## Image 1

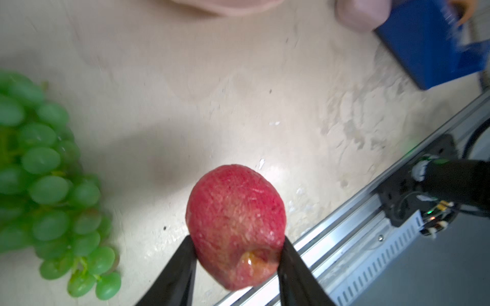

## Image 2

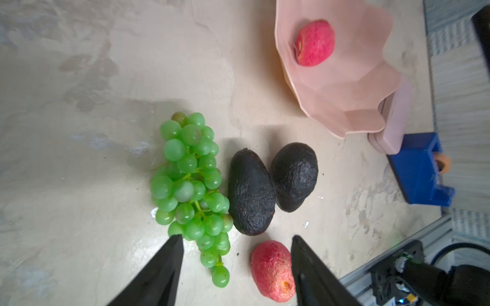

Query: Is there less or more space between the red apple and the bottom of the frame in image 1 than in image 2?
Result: less
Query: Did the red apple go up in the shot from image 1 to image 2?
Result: yes
